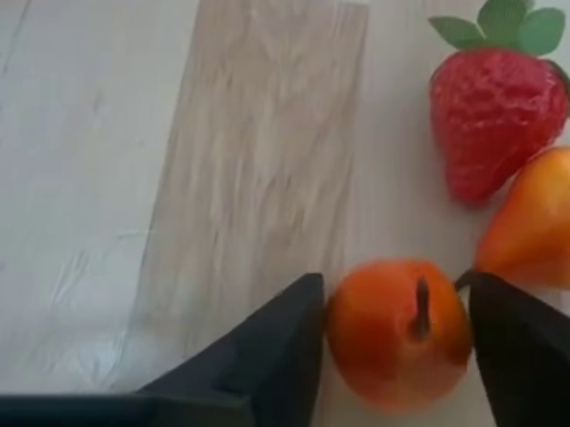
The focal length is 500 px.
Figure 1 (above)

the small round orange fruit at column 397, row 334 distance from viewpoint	0.089 m
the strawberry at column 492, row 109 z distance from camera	0.100 m
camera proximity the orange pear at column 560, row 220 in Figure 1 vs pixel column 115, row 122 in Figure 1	The orange pear at column 560, row 220 in Figure 1
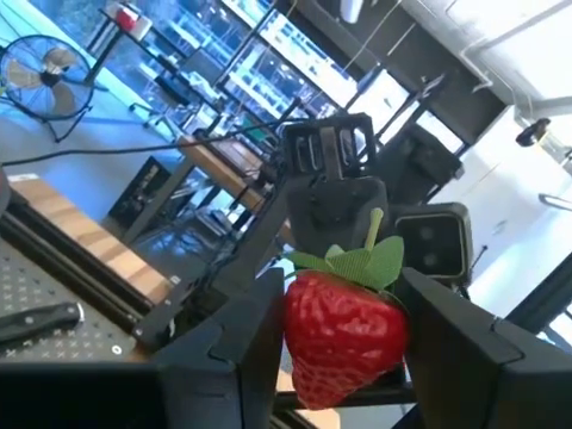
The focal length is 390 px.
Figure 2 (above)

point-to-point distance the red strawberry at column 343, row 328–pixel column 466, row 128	4.702 m
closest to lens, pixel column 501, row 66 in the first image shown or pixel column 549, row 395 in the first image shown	Pixel column 549, row 395 in the first image shown
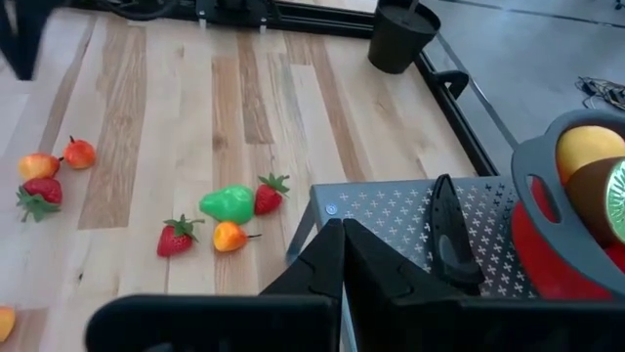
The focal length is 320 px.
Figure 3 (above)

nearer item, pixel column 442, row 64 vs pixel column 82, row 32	Pixel column 82, row 32
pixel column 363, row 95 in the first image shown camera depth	0.130 m
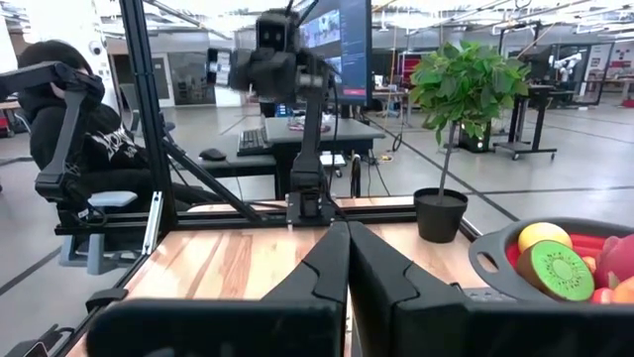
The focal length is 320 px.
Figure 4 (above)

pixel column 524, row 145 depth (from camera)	4.615 m
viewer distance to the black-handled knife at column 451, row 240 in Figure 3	0.235 m
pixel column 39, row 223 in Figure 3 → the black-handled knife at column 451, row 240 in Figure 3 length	0.385 m
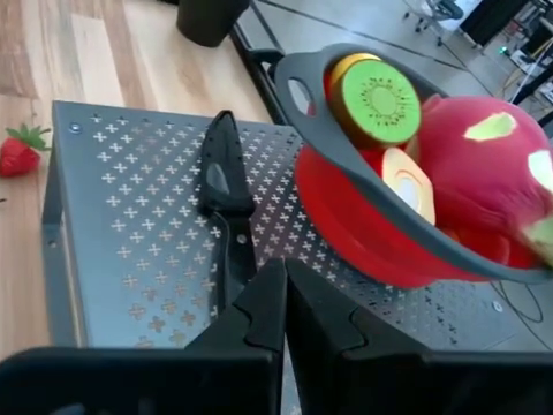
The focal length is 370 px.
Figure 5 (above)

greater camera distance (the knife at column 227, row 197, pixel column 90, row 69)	Pixel column 90, row 69
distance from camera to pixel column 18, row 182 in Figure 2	0.686 m
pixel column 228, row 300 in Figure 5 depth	0.185 m
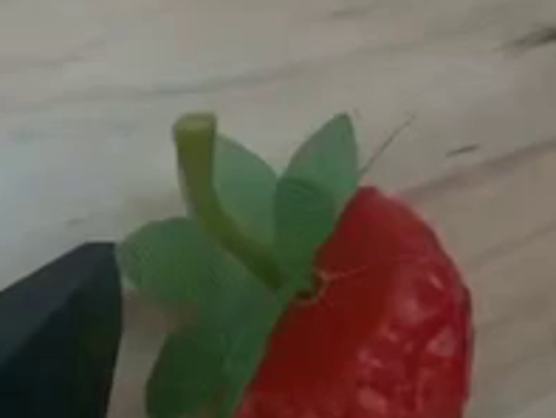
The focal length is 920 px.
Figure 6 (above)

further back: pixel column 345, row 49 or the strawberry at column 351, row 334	Pixel column 345, row 49
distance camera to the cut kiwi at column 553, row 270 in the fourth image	0.248 m
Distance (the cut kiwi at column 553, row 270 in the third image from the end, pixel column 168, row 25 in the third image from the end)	5.325 m
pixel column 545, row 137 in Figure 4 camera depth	5.052 m
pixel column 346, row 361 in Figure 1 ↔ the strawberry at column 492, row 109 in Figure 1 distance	0.060 m
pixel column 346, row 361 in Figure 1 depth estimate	0.097 m
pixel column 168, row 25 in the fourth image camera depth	4.504 m
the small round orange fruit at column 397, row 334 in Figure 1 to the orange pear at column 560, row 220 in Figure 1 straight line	0.039 m
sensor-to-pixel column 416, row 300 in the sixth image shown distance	0.097 m
